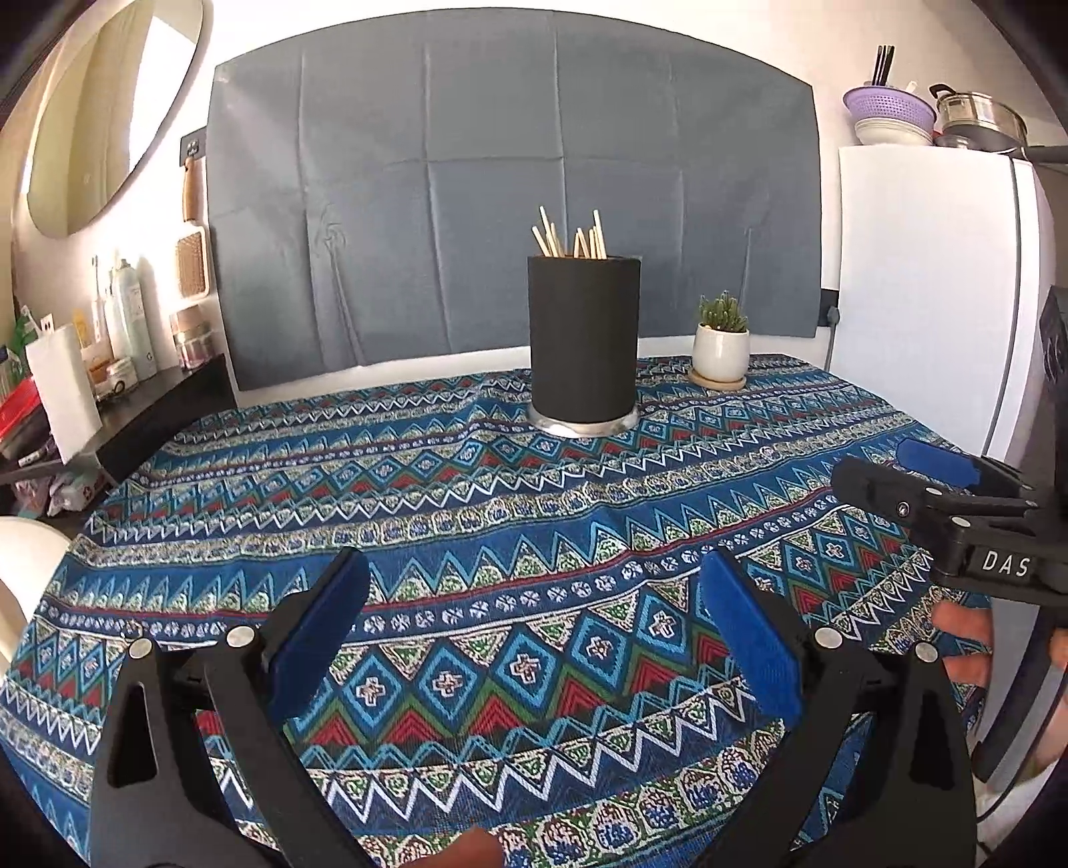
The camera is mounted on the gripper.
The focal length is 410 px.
Q: Which would the camera see as farther away: the small potted succulent at column 721, row 342 or the black cylindrical utensil holder at column 584, row 302?
A: The small potted succulent.
Q: Would you say the black cylindrical utensil holder at column 584, row 302 is wider than 4 centimetres? (yes/no)
A: yes
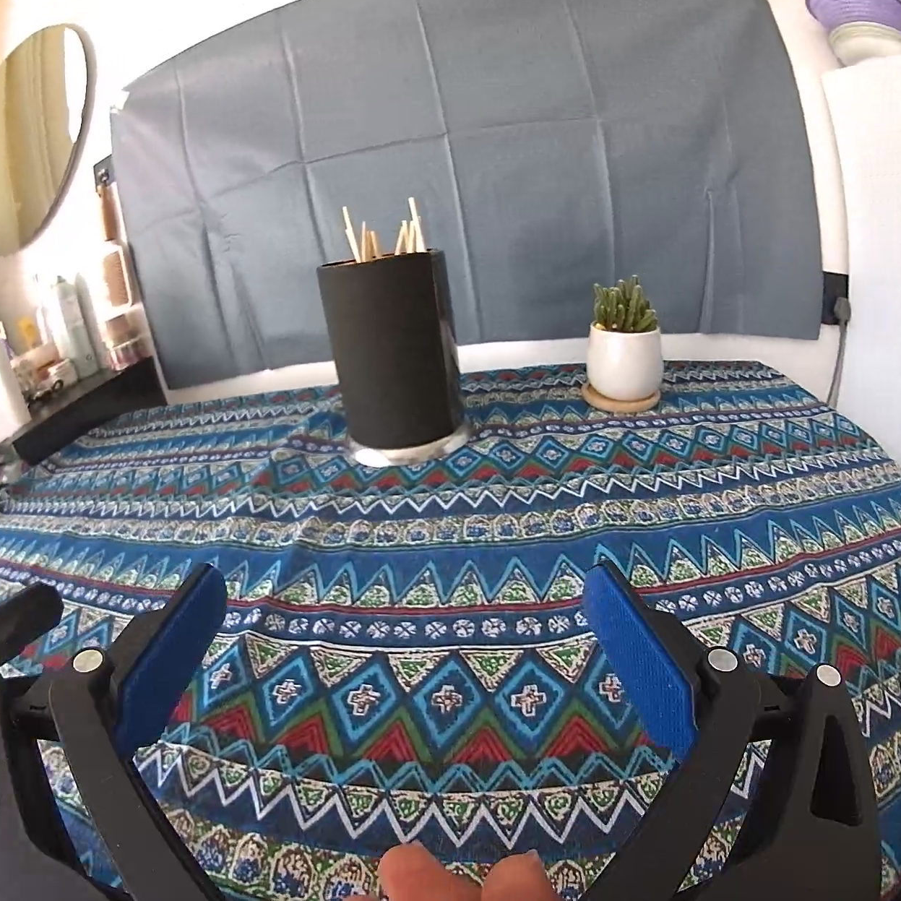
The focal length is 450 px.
Q: Which would the camera see as farther away: the potted cactus at column 623, row 364 or the dark cylindrical holder at column 386, row 308?
A: The potted cactus.
Q: Would you say the dark cylindrical holder at column 386, row 308 is wider than 20 centimetres? (yes/no)
A: no
